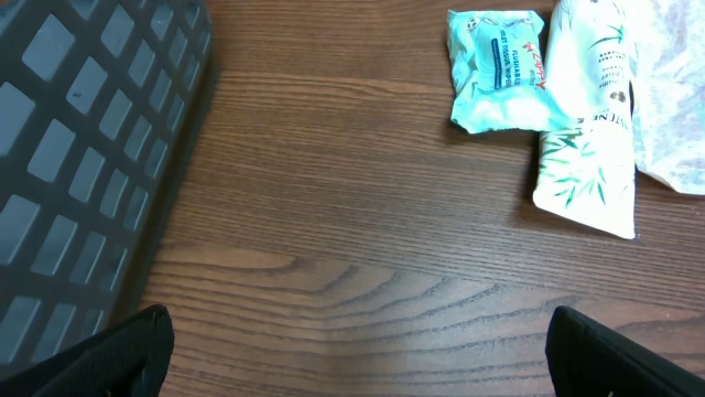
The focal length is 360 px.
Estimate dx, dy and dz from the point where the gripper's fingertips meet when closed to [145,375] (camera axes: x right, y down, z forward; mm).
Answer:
(-49, 8, -11)

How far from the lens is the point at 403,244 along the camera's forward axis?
0.25 metres

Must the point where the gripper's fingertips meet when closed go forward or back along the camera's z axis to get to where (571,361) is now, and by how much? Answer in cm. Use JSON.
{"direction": "back", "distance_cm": 1.8}

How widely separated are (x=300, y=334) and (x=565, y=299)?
16.9cm

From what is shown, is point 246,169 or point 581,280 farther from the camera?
point 246,169

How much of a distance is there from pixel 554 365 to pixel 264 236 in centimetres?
20.8

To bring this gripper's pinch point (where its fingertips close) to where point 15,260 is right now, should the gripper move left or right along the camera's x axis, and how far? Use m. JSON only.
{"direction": "left", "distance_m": 0.136}

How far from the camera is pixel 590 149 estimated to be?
225mm

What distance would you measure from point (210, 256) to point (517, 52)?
0.872ft

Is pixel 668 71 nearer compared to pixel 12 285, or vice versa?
pixel 12 285

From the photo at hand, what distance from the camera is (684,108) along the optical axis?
9.77 inches

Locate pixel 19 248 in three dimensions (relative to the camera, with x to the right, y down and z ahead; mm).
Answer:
(-136, 20, 144)

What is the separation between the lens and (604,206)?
0.23m

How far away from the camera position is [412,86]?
30.0 centimetres

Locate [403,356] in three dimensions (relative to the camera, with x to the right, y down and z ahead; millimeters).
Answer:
(30, 96, 218)

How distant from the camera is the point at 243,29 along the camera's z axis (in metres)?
0.35

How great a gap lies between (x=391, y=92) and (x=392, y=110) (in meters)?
0.02

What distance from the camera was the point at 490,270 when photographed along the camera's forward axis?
23.4 cm

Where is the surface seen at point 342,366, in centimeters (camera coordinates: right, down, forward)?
(-0.8, 10.3, 21.9)

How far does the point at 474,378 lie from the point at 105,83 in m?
0.26

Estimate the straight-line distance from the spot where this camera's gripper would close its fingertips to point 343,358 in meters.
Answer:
0.14

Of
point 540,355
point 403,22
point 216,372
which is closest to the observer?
point 540,355

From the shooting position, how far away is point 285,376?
220 millimetres

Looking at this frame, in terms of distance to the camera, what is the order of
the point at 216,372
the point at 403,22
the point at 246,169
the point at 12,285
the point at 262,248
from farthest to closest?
the point at 403,22
the point at 246,169
the point at 262,248
the point at 216,372
the point at 12,285

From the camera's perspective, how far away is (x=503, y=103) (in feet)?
0.82

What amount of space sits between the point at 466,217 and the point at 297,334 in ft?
0.45
